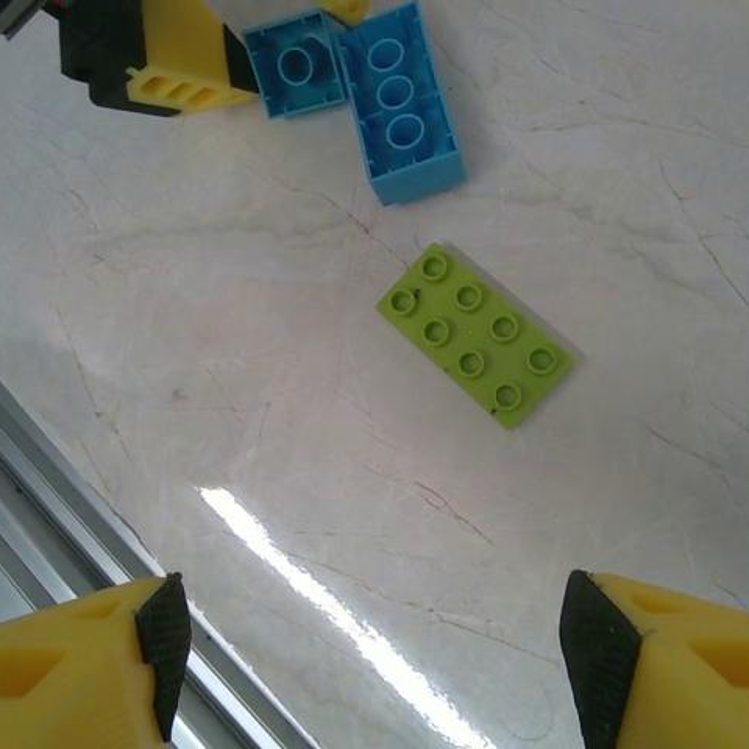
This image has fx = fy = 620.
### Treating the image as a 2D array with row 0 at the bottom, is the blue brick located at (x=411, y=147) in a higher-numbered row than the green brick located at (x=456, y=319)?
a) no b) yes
b) yes

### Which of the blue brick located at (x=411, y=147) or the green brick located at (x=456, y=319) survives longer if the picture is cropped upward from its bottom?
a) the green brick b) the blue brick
b) the blue brick

